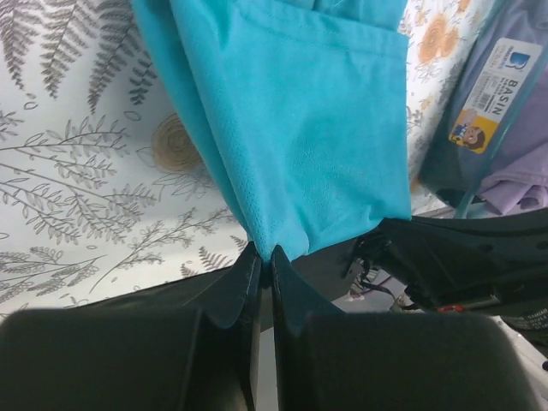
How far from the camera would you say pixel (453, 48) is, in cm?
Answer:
37.7
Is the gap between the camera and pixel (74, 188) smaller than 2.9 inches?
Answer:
No
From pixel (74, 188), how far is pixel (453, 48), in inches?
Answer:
16.1
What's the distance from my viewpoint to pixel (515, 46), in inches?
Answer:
14.5
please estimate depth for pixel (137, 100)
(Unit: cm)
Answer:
17.7
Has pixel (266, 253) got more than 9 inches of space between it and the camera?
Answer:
No
